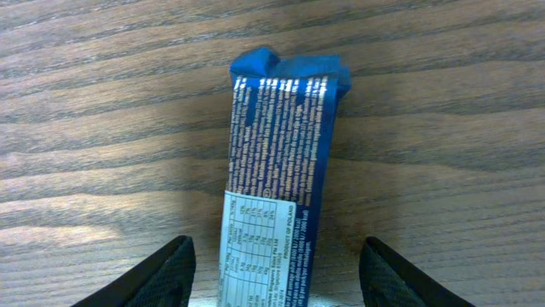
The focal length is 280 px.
Point (460, 99) appears at a camera distance of 9 cm.
Measured point to point, point (361, 182) and point (48, 49) are 13 cm apart.
The direct distance between point (234, 199) and point (460, 99) works out to 8 cm.
The estimated distance from point (387, 108) to point (113, 295) is 9 cm.
Measured from the camera, point (361, 182) is 10 cm away.
The depth of point (113, 295) is 6 cm.
Of point (181, 142) and point (234, 199), the one sitting further away is point (181, 142).
Measured from the camera, point (48, 49) is 11 cm away.
